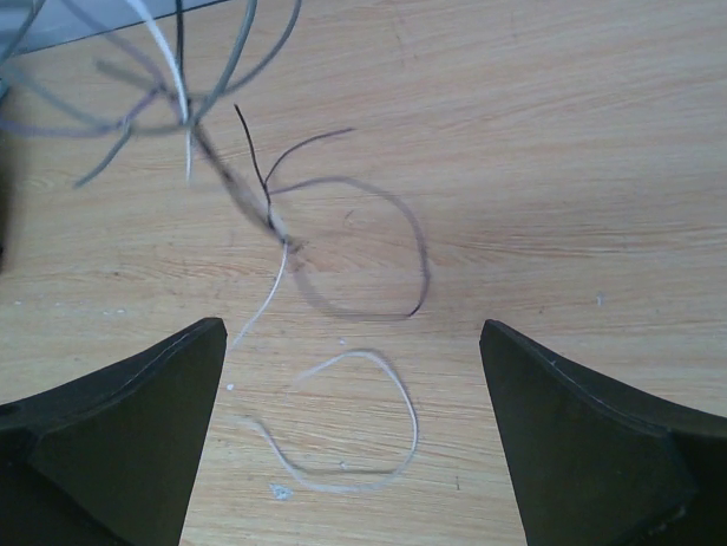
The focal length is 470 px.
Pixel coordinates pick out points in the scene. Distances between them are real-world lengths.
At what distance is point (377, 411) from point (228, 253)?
0.627 ft

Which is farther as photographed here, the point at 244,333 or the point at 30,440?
the point at 244,333

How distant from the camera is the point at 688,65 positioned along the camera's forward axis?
340mm

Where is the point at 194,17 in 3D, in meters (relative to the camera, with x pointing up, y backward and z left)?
(0.316, -0.570, 0.210)

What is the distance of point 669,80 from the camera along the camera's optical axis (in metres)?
0.34

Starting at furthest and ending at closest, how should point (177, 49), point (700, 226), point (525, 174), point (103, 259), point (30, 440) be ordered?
point (177, 49) > point (103, 259) > point (525, 174) > point (700, 226) > point (30, 440)

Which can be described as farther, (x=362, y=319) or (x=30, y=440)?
(x=362, y=319)

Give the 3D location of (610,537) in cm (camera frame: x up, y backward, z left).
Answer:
(-4.4, -7.6, -4.1)

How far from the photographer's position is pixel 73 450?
70 mm

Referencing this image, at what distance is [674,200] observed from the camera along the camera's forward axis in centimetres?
30.3

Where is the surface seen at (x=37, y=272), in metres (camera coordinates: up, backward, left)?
(0.000, -0.465, 0.329)

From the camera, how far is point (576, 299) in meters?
0.30

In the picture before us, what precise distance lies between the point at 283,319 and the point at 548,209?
21.1 centimetres

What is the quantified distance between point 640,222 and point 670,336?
7.8cm

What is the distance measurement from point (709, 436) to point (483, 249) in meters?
0.28

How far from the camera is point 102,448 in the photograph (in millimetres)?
78

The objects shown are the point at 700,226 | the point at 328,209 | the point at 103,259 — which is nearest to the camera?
the point at 700,226

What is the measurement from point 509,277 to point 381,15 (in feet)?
1.03

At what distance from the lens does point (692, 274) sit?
0.28 meters

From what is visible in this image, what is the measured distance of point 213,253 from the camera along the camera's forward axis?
40.6 centimetres

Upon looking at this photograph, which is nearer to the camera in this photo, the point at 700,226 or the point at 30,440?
the point at 30,440

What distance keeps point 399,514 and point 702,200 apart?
0.28 m

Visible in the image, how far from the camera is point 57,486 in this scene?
66 mm
